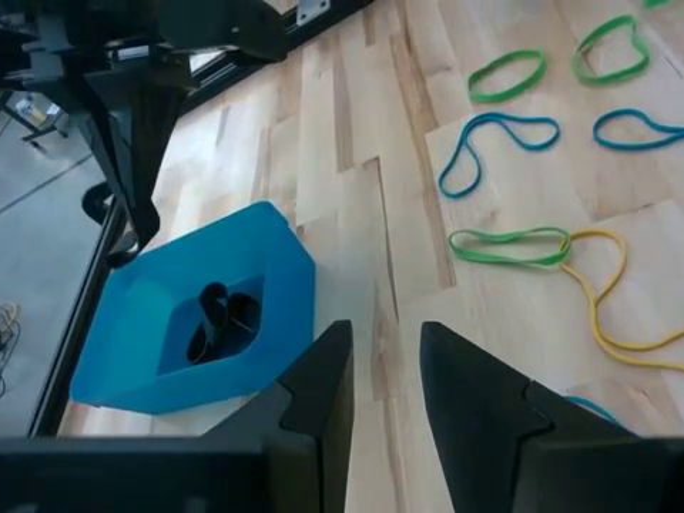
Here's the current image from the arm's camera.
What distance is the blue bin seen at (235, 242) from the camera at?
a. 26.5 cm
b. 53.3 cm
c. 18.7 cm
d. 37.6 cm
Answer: d
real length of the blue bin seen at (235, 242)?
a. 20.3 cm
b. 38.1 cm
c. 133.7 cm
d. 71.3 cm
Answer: a
